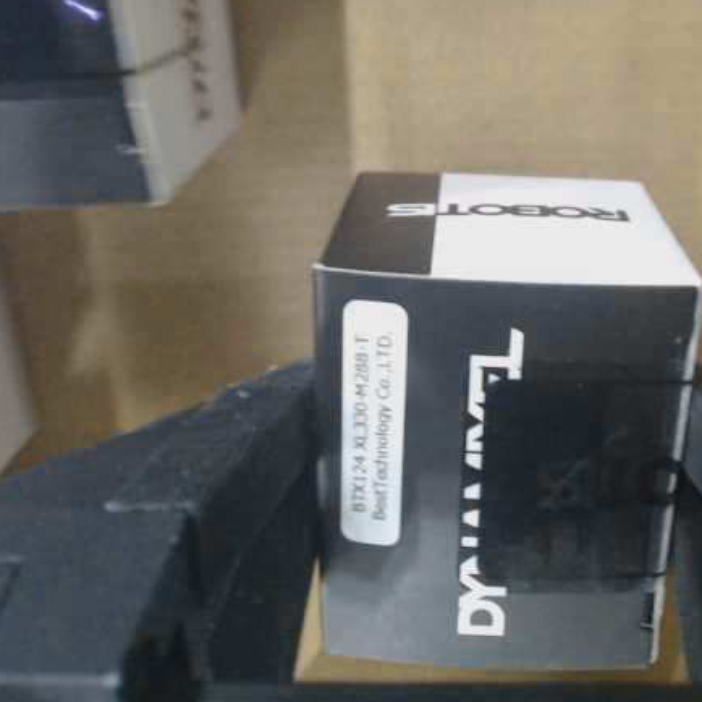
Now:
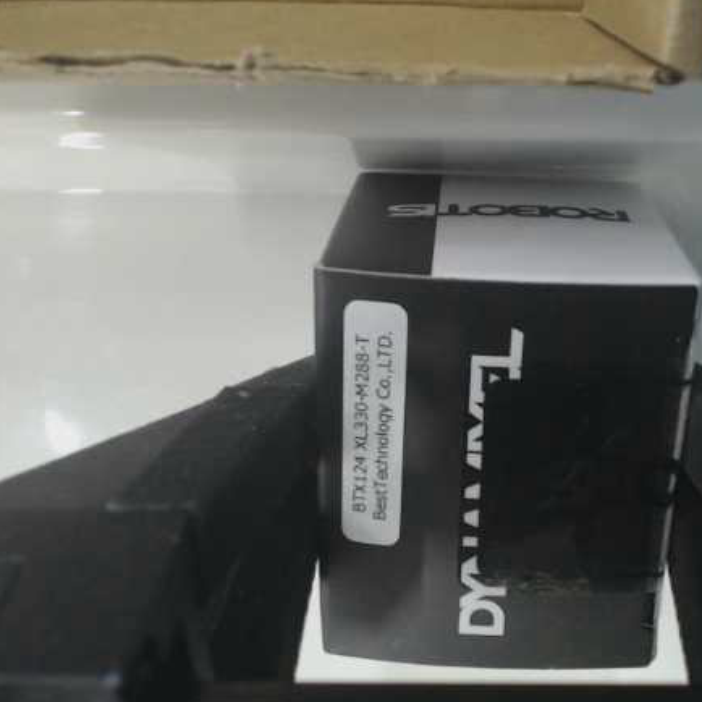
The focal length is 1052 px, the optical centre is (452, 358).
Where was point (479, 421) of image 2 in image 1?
moved
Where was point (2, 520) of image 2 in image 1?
on the gripper
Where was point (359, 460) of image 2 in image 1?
moved
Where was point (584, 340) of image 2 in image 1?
moved
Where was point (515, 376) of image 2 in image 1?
moved
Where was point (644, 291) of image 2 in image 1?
moved
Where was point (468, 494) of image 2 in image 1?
moved
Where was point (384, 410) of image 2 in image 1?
moved
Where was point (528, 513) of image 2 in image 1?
moved
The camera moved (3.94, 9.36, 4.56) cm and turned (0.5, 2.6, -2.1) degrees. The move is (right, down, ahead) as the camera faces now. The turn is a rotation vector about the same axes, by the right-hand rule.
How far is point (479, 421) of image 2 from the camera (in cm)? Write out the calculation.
Match in image 1: it moved, so can't triangulate
Depth ≈ 13.0 cm
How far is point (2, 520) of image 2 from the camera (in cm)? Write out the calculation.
Match in image 1: it moves with the camera, so can't triangulate
Depth ≈ 8.8 cm
